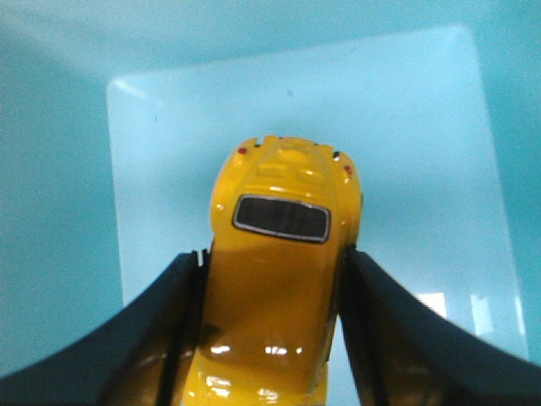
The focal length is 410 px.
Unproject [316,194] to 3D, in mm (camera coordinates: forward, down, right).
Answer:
(112, 3, 12)

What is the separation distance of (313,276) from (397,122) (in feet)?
0.496

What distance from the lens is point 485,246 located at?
224 mm

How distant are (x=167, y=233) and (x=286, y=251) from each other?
153mm

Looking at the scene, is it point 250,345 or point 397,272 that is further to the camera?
point 397,272

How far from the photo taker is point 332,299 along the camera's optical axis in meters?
0.113

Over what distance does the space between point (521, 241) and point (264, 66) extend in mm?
169

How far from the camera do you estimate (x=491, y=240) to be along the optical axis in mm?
223

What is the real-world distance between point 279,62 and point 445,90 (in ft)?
0.311

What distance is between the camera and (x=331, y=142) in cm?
23.7

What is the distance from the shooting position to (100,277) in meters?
0.223

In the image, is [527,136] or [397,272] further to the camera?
[397,272]

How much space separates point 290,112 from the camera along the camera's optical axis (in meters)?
0.241

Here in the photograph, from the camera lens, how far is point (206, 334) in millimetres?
110

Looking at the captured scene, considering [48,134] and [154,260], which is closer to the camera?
[48,134]

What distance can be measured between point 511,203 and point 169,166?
190 mm

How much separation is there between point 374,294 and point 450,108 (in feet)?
0.563

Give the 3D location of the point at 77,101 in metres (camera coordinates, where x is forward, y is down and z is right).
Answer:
(0.220, -0.043, -0.102)

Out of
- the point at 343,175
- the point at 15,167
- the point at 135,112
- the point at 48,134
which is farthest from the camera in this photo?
the point at 135,112

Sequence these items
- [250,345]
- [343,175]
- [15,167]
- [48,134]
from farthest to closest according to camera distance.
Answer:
[48,134] > [15,167] > [343,175] > [250,345]

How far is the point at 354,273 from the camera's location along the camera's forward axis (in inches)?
4.22

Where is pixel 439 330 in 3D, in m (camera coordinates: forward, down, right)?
(0.076, 0.027, 0.031)

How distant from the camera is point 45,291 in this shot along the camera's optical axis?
0.598 feet
